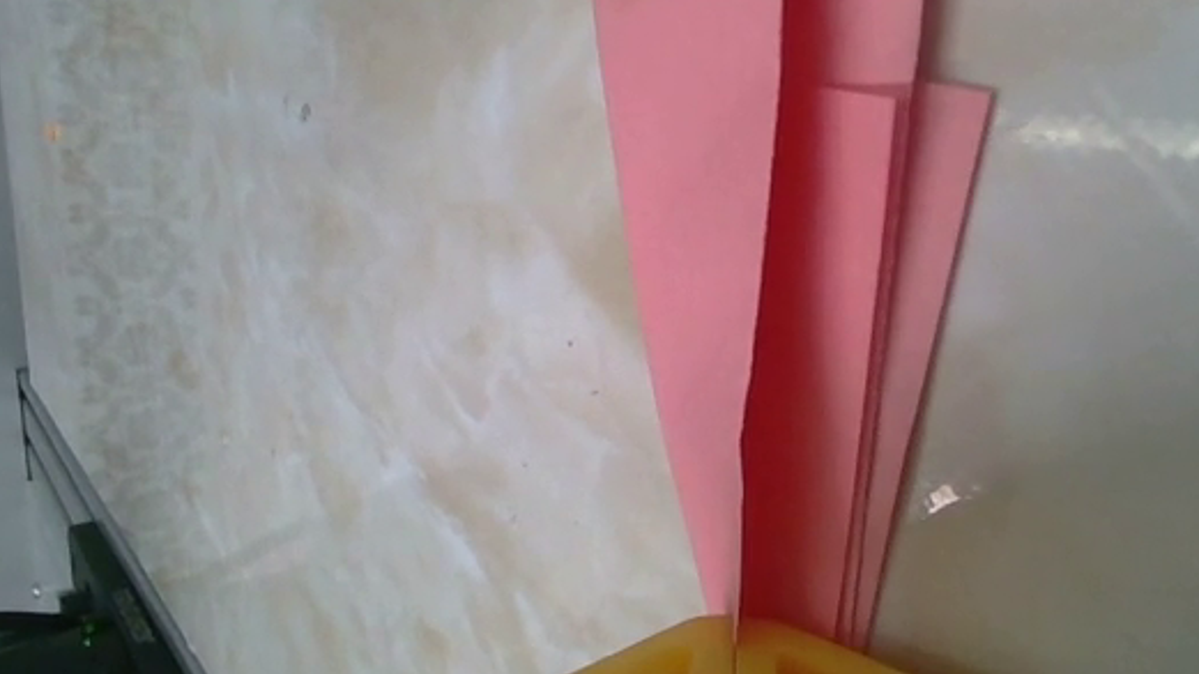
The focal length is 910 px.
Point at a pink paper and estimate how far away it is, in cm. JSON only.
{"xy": [838, 148], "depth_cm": 7.9}
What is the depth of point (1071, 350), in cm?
6.7
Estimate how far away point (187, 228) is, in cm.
23.5
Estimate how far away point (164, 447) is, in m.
0.280
